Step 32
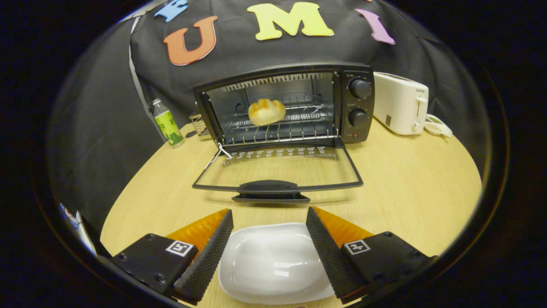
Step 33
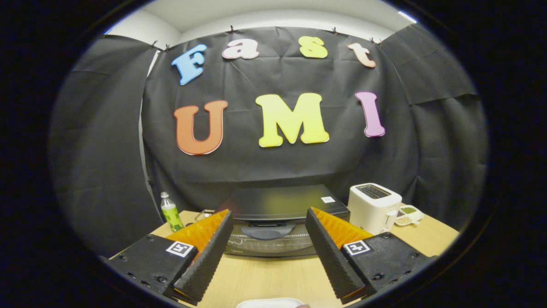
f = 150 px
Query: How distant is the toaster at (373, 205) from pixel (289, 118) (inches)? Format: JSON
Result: {"answer_in": 22.5}
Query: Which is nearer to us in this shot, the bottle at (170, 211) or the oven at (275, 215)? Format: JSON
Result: {"answer": "oven"}
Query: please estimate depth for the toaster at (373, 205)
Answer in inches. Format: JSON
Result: {"answer_in": 13.1}
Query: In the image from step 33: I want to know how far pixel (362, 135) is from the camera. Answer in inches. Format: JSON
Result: {"answer_in": 27.4}
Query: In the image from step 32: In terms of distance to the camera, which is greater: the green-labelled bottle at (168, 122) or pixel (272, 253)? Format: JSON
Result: {"answer": "green-labelled bottle at (168, 122)"}
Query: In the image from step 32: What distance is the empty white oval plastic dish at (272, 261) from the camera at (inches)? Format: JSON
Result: {"answer_in": 5.4}
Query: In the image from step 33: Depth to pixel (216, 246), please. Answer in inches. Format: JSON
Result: {"answer_in": 3.4}
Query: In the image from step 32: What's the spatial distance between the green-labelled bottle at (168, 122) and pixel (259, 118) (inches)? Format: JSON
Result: {"answer_in": 13.2}
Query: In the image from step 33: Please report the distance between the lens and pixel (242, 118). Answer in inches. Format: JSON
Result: {"answer_in": 28.2}
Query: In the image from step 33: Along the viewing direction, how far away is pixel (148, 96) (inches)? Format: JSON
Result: {"answer_in": 25.2}
